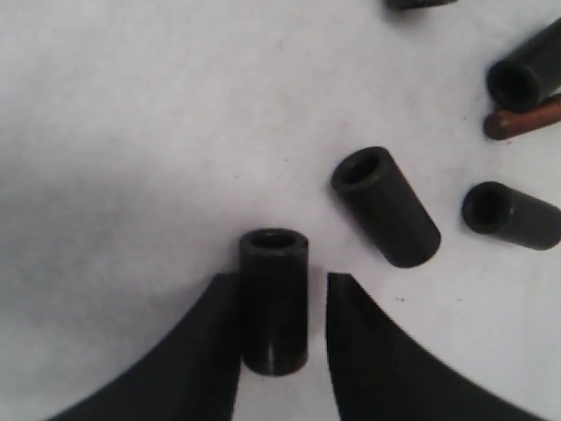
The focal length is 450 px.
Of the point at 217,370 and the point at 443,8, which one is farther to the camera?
the point at 443,8

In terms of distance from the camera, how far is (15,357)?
4.00 inches

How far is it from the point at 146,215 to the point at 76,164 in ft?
0.06

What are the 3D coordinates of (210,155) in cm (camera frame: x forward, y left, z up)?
(10.9, 1.7, 1.3)

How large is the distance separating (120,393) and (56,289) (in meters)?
0.04

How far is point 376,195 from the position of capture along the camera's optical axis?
119 millimetres

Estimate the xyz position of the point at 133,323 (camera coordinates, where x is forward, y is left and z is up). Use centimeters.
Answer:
(11.2, 3.6, -2.8)

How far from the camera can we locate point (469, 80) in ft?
0.46

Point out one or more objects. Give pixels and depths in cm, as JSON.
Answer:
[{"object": "black sleeve", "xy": [273, 300], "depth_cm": 10.4}]

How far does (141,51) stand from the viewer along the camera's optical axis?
96 mm

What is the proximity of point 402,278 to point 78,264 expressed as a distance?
0.10 meters

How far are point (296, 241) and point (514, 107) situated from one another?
87 millimetres

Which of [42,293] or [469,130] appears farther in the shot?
[469,130]

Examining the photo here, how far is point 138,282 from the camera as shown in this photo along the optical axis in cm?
11.0

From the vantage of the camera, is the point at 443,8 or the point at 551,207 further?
the point at 551,207

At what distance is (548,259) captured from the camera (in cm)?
18.5

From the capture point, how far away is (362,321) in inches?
3.59

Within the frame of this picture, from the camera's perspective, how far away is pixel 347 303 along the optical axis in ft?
0.32
